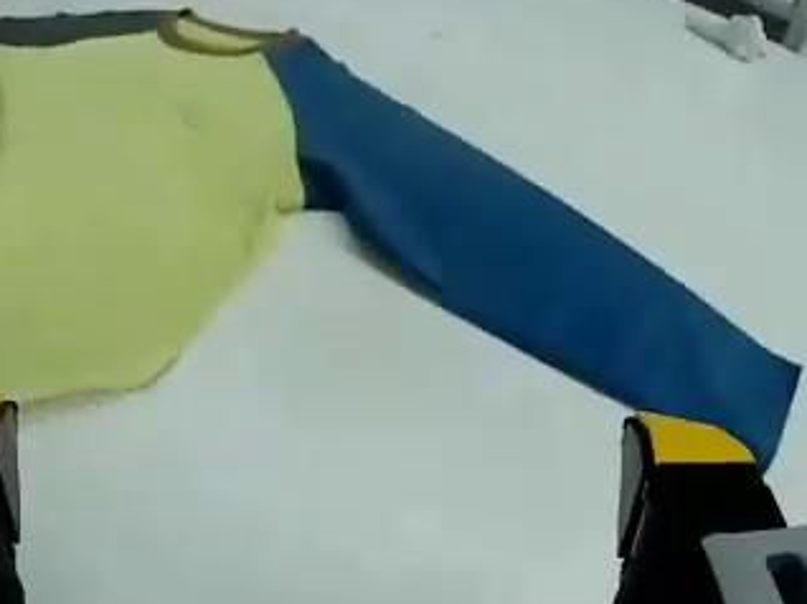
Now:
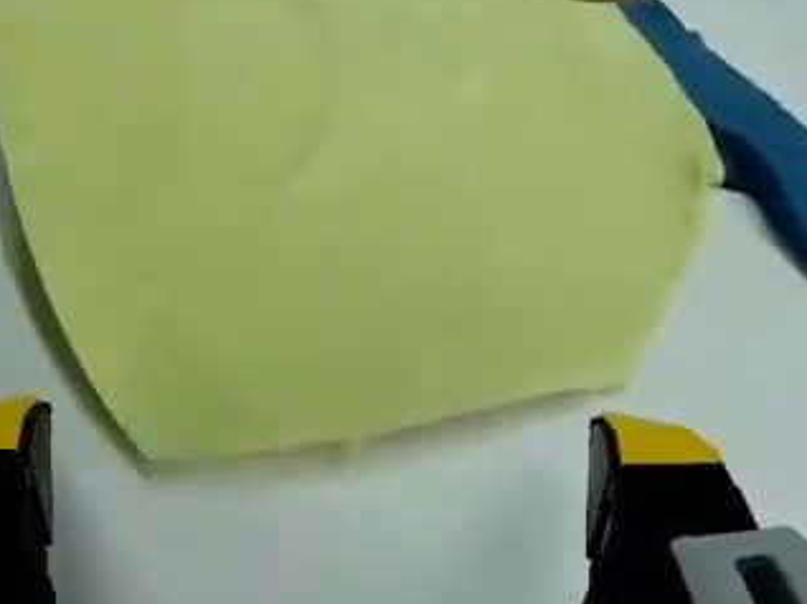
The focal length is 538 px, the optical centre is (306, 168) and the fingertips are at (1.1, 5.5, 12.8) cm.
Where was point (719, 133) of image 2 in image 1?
[305, 163]
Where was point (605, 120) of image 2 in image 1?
[194, 171]
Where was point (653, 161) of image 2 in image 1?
[230, 200]
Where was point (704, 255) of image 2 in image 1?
[260, 274]
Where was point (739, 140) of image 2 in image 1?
[323, 166]
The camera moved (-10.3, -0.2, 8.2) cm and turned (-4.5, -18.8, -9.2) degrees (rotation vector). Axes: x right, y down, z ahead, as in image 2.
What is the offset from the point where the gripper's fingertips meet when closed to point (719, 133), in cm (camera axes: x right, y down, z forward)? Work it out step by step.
Match in image 1: (305, 163)
Lens distortion: too large to triangulate
Estimated depth ≈ 21.3 cm
Right of the camera ≈ 20.8 cm
Down from the camera ≈ -1.8 cm
From the fingertips = (right, down, depth) - fingertips = (20.8, -1.8, 21.3) - (1.1, 5.5, 12.8) = (19.7, -7.3, 8.5) cm
Would the fingertips close on that exact spot? no
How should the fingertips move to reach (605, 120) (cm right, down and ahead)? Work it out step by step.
Match in image 1: (194, 171)
Lens distortion: too large to triangulate
Estimated depth ≈ 22.9 cm
Right of the camera ≈ 14.3 cm
Down from the camera ≈ -2.3 cm
From the fingertips = (right, down, depth) - fingertips = (14.3, -2.3, 22.9) - (1.1, 5.5, 12.8) = (13.2, -7.8, 10.1) cm
Would the fingertips close on that exact spot? no
